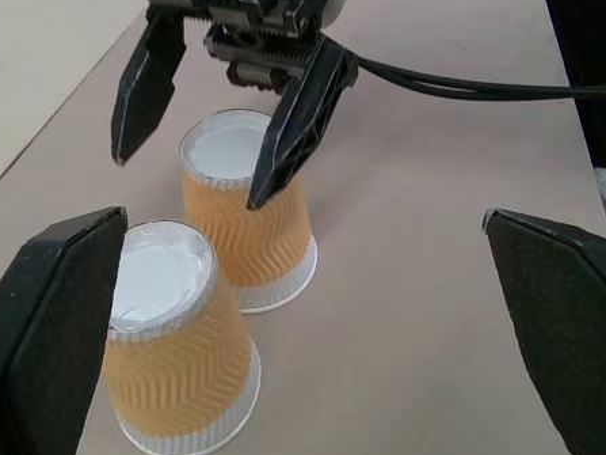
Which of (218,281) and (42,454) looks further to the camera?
(218,281)

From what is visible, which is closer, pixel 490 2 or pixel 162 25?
pixel 162 25

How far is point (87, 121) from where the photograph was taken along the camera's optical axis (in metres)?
0.41

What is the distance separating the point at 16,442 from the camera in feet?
0.20

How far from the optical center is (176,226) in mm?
211

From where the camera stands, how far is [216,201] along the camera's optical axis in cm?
23.7

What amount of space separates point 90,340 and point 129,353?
0.399 ft

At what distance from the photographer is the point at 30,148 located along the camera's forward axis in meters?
0.39

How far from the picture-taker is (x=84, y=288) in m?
0.08

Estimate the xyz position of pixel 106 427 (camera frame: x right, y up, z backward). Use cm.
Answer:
(-9.0, -9.2, -24.6)

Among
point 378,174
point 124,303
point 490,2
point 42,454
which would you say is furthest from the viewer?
point 490,2

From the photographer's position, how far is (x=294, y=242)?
0.904 feet

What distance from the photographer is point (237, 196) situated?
0.23 meters

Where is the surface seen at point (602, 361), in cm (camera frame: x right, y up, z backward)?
(3.9, -1.8, -7.5)

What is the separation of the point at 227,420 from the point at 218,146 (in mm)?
121

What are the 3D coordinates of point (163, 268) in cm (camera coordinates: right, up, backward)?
(-5.2, -1.5, -19.8)

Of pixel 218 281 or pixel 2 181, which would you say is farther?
pixel 2 181

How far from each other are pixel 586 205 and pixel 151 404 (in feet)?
0.84

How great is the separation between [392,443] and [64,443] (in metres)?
0.19

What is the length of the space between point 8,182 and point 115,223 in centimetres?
32.5

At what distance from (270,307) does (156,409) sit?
3.29 inches

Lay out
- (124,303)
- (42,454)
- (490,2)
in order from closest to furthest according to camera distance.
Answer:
1. (42,454)
2. (124,303)
3. (490,2)

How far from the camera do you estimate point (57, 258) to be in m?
0.07
